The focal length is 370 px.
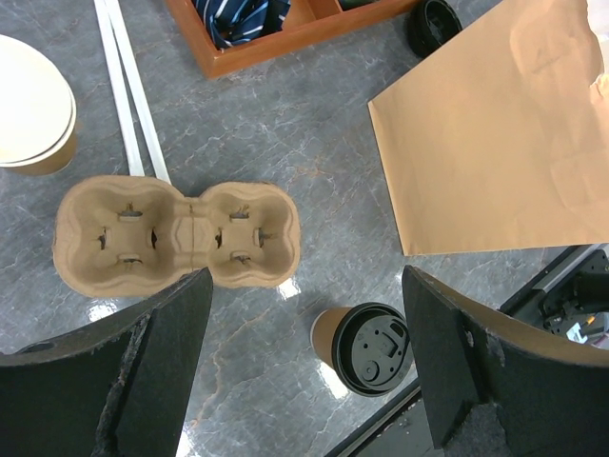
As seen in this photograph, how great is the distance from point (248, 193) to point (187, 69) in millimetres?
161

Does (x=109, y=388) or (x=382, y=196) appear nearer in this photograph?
(x=109, y=388)

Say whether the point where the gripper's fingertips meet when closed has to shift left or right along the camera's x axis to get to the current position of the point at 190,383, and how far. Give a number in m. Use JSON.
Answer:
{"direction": "left", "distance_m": 0.038}

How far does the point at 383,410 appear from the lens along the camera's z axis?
0.464 m

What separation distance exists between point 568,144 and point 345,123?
0.852ft

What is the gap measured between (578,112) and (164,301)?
312 mm

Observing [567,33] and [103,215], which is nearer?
[567,33]

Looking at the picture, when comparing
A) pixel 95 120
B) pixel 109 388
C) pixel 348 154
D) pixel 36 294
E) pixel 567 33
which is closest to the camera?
pixel 109 388

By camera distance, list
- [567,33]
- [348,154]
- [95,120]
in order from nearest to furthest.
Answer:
[567,33] < [95,120] < [348,154]

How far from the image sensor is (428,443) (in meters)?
0.483

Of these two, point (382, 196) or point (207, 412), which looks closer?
point (207, 412)

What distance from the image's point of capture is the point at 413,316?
0.434 feet

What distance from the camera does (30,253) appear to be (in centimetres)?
33.2

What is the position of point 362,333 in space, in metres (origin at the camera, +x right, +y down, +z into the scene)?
(0.048, 0.096, 0.344)

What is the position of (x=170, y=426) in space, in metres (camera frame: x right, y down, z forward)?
(-0.039, 0.056, 0.105)

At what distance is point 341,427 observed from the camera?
438 millimetres

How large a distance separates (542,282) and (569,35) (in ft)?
1.490

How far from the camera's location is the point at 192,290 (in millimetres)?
123

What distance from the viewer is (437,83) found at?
38.4 cm

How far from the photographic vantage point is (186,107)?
0.401 metres

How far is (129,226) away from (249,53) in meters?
0.220

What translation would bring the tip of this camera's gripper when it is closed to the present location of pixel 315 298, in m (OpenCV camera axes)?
(0.008, 0.062, 0.291)

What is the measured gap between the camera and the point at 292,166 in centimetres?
44.5

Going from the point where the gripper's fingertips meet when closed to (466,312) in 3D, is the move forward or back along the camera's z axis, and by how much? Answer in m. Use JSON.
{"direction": "back", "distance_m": 0.056}

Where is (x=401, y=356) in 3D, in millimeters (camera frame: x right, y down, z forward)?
(88, 122, 359)

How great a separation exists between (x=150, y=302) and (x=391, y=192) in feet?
1.393

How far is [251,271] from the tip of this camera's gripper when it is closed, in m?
0.224
